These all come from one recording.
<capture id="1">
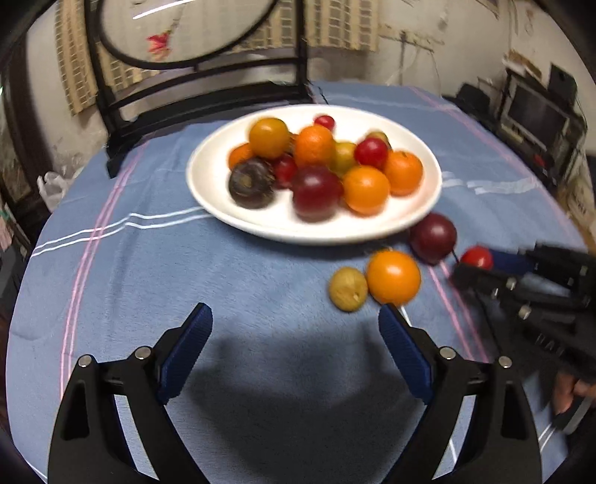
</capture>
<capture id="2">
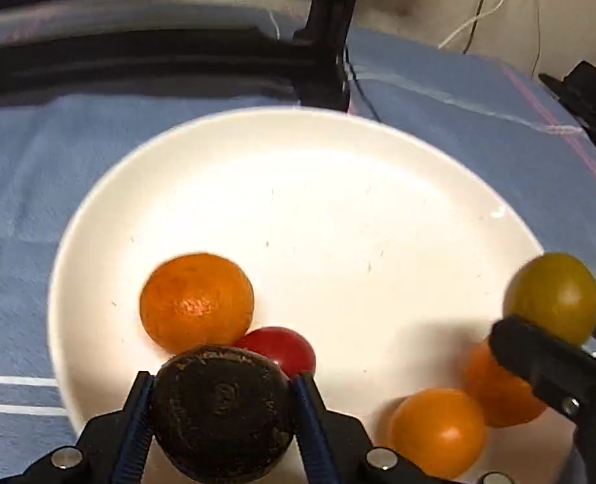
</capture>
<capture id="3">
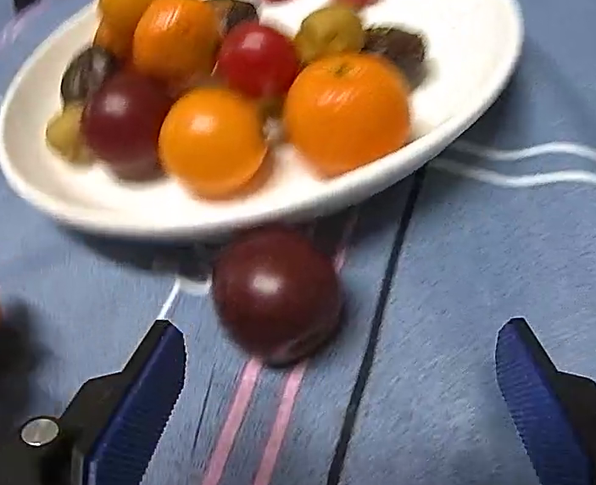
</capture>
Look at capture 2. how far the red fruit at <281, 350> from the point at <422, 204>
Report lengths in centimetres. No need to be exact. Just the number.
15
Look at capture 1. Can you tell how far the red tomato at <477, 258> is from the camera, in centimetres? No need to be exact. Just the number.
13
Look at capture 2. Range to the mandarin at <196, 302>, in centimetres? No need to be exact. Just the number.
13
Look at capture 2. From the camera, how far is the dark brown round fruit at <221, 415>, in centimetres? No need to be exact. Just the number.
10
